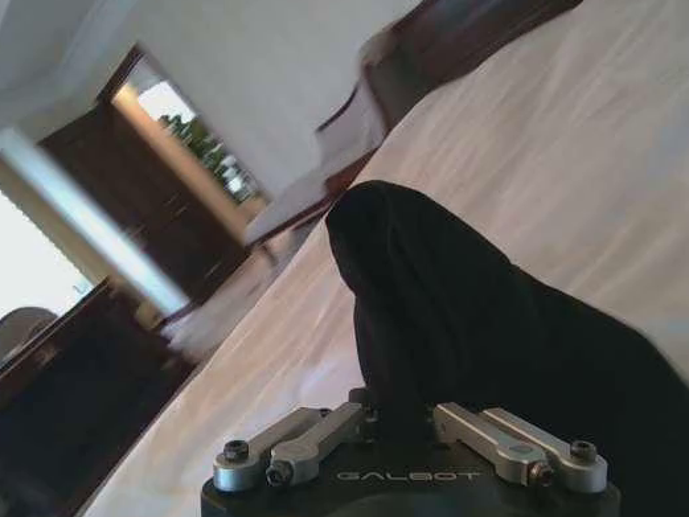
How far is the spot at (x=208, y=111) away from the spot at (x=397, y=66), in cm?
195.1cm.
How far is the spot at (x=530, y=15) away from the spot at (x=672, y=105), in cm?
246.9cm.
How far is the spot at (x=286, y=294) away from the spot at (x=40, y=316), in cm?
379.2cm.
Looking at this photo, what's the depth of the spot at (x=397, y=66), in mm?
3147mm.
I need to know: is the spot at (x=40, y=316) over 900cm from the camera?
No.
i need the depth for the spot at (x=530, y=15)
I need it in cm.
267.7cm.
